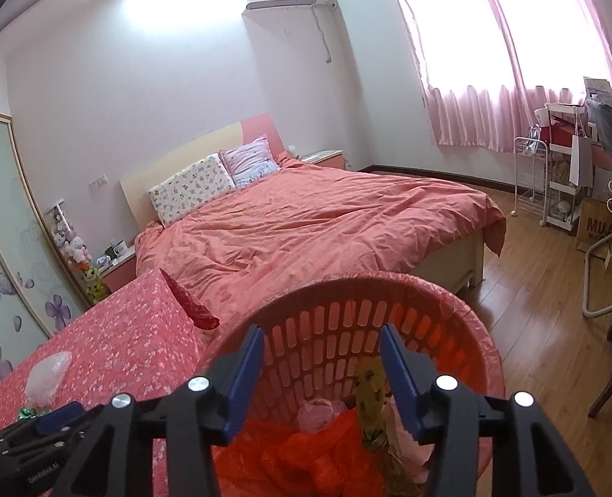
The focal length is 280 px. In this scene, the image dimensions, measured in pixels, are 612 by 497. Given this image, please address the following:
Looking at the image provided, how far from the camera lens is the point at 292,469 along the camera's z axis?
0.789ft

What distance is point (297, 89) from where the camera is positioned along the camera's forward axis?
2.55 metres

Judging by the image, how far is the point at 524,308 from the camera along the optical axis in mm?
918

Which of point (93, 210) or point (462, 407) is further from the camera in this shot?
point (93, 210)

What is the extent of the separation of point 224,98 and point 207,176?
0.81 meters

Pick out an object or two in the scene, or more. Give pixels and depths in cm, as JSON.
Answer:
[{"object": "red basket", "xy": [481, 330], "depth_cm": 18.4}]

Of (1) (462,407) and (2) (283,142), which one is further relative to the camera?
(2) (283,142)

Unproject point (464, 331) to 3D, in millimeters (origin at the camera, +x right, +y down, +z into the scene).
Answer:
(135, 70, 198)

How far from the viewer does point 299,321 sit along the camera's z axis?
330 mm

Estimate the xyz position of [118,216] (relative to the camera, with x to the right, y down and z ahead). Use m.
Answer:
(-1.695, -0.310, 2.055)

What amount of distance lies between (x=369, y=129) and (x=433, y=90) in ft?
3.49

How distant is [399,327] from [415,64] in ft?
8.47

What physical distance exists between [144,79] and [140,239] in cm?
146.3

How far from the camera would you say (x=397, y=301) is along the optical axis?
0.933 feet

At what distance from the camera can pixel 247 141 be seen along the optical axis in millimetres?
2372

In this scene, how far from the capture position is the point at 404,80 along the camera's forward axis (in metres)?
2.21

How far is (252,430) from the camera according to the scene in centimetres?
25.1

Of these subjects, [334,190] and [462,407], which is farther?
[334,190]
